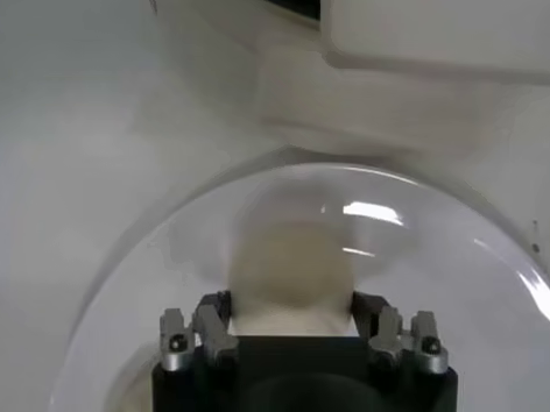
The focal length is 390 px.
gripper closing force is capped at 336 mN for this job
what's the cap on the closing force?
the closing force is capped at 336 mN.
Is point (291,399) nearer to the camera than point (263,218), or the other way round?
Point (291,399)
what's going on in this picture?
a black and grey gripper is reaching over a shiny white plate with a pale, roundish object between its fingers, on a light surface.
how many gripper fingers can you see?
there are two gripper fingers in view.
depth from camera for the plate at pixel (189,243)
[inches]
9.3 inches
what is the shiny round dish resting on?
a pale, whitish surface
Kindly provide the distance between point (226,262) and the plate at pixel (189,243). [inches]
1.0 inches
